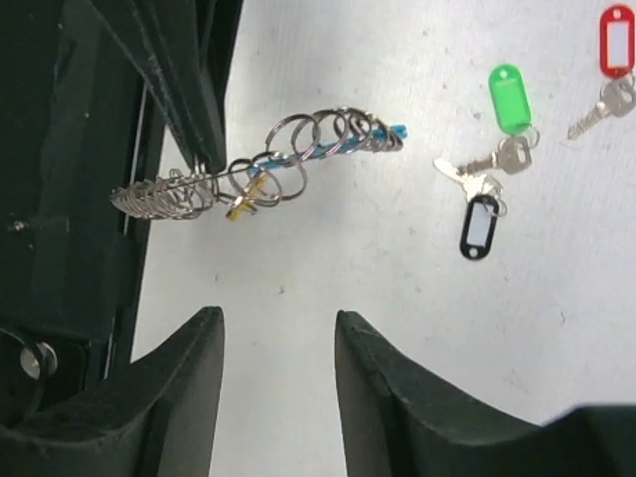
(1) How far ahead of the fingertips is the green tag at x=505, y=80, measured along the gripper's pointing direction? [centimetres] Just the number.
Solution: 26
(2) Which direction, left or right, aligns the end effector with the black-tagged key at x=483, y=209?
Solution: right
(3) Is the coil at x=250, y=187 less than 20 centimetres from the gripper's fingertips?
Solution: yes
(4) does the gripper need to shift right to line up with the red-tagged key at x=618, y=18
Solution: yes
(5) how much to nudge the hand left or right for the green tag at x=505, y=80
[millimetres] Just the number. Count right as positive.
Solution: +155
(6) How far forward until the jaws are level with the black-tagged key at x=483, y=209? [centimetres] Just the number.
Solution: 20
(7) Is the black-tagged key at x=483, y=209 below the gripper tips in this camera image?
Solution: no
